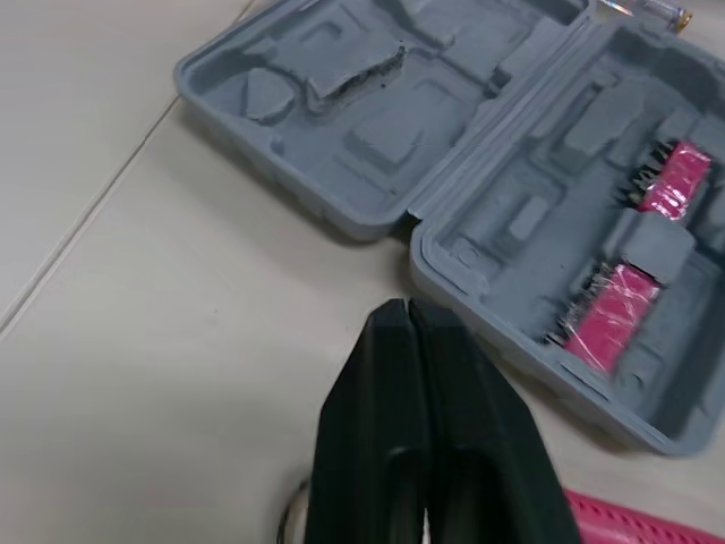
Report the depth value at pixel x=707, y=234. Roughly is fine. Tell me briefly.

It's roughly 20 centimetres from the lens.

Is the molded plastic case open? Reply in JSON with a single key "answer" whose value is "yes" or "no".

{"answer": "yes"}

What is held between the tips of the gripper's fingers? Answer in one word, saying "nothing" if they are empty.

Nothing

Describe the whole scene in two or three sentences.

A grey molded plastic case lies open on a pale, smooth surface with a seam running across it, and its right half holds pink strips with small dark pieces sticking out. The dark gripper points in from the bottom edge, with part of a perforated pink object beside it. A clear object with a gold-coloured end is partly visible at the top right.

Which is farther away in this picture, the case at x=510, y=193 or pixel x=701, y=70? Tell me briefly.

Pixel x=701, y=70 is further away.

